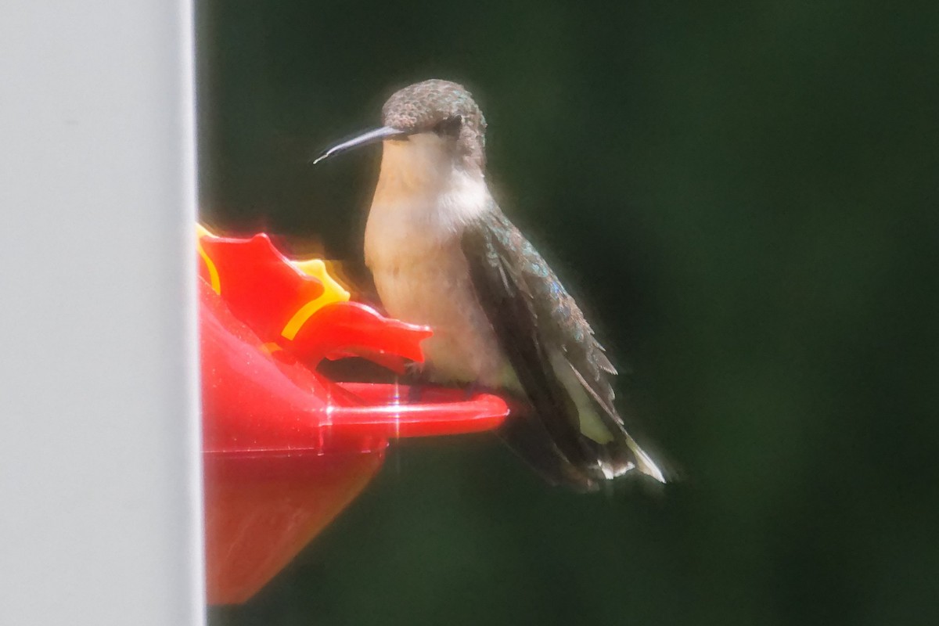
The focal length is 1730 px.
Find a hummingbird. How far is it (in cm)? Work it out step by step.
Location: (488, 290)
Edge pixels: (384, 104), (598, 484)
Size in the image = sqrt((598 - 384)**2 + (484 - 104)**2) = 436 px
Real size ~ 7.2 cm
Depth = focal length * real size / size in the image = 1730 * 7.2 / 436 = 28.6 cm
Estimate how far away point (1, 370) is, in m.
0.14
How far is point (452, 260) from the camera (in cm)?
27.9
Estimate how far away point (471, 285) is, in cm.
28.0
